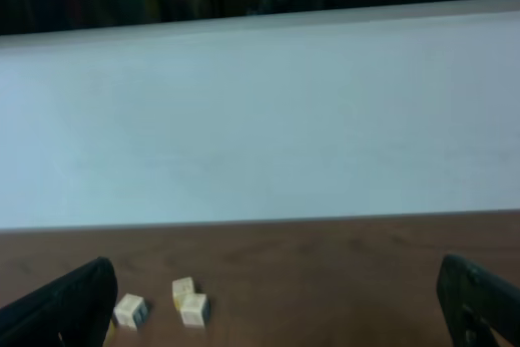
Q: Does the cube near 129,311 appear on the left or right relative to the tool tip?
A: left
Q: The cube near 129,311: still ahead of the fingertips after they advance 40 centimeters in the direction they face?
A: no
